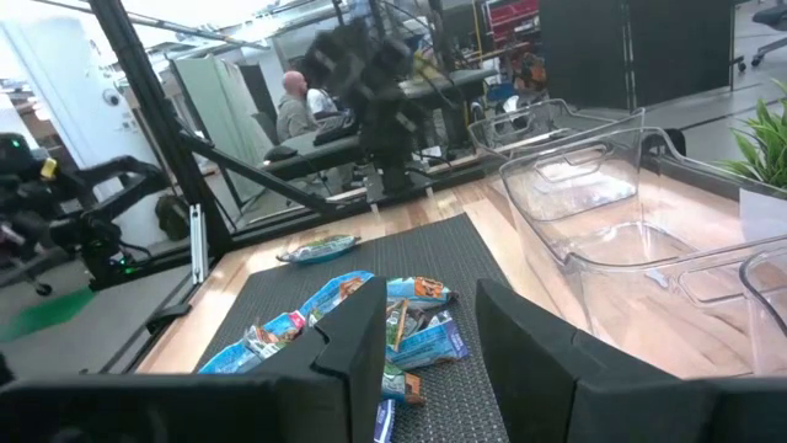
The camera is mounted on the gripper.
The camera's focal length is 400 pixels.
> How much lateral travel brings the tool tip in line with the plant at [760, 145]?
The horizontal offset in the image from the tool tip to the plant at [760, 145] is 0.278 m right.
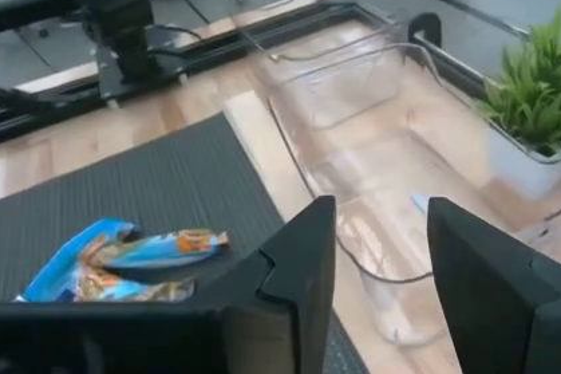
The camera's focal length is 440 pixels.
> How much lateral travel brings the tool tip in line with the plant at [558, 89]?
The horizontal offset in the image from the tool tip to the plant at [558, 89] is 0.159 m right.
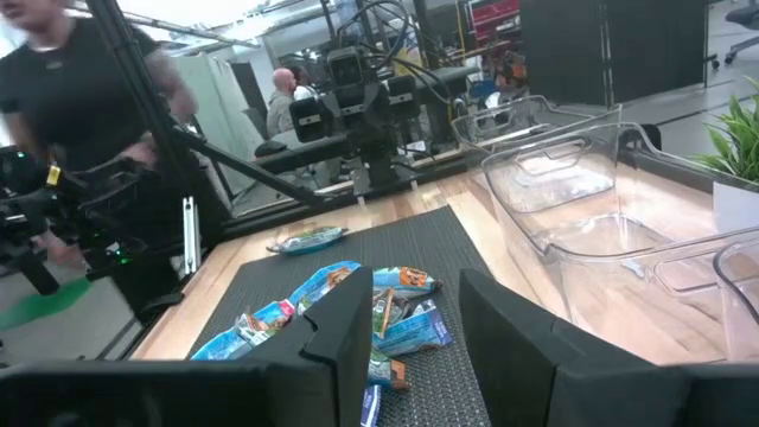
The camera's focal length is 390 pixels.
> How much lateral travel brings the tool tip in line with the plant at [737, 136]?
The horizontal offset in the image from the tool tip to the plant at [737, 136] is 0.273 m right.
